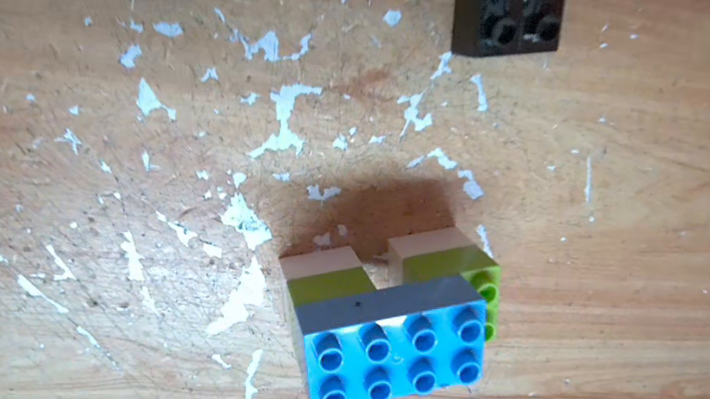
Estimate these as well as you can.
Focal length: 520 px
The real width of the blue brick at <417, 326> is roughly 0.036 meters.
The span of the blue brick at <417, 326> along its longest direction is 0.063 meters.
